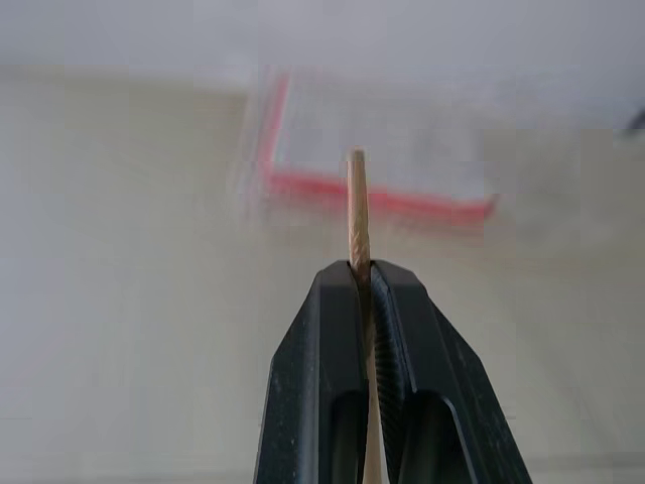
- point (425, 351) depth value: 6.3 centimeters
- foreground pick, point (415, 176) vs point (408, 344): point (408, 344)
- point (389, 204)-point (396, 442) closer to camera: point (396, 442)
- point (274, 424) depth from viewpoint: 5.7 centimeters
